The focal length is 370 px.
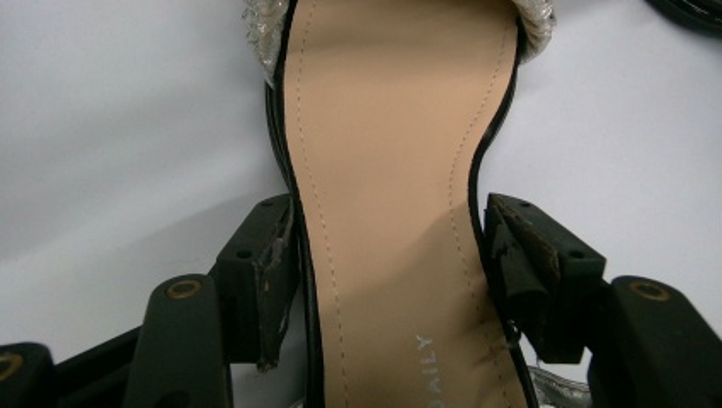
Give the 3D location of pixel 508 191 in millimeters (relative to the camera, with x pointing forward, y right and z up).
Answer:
(139, 55, 5)

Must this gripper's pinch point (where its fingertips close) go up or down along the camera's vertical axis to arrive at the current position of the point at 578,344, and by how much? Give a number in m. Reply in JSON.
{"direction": "down", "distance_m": 0.020}

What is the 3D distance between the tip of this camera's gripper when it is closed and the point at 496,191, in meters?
0.05

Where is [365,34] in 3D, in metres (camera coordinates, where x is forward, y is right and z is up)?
(0.099, 0.001, 0.046)

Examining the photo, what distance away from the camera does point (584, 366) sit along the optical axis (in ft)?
0.39

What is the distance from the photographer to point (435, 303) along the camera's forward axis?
3.31 inches

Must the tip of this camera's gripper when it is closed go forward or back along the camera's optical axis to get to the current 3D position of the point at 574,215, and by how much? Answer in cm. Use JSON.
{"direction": "forward", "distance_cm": 3.0}

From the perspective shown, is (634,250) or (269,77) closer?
(269,77)

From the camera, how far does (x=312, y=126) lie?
93mm

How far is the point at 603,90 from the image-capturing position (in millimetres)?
155

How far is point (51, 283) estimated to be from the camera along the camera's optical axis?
0.10 m

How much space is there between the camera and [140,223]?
111mm

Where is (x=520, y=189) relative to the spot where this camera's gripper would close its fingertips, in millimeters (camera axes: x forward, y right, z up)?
(27, 51, 13)

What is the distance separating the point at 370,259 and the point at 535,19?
79 mm

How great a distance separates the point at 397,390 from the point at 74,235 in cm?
10.1

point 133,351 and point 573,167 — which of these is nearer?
point 133,351

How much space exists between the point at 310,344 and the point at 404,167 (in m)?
0.05

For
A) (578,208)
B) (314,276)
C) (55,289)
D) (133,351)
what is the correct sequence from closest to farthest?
(133,351) < (314,276) < (55,289) < (578,208)

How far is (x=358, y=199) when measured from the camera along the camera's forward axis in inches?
3.51

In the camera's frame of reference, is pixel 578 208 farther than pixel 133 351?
Yes

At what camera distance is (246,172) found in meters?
0.12

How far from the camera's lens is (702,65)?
0.553 ft

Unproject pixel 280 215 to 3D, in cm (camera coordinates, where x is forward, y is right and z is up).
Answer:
(8.4, -1.8, -0.2)

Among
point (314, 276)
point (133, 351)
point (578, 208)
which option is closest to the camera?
point (133, 351)

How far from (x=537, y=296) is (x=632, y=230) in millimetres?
106

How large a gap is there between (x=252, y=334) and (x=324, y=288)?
0.74 inches
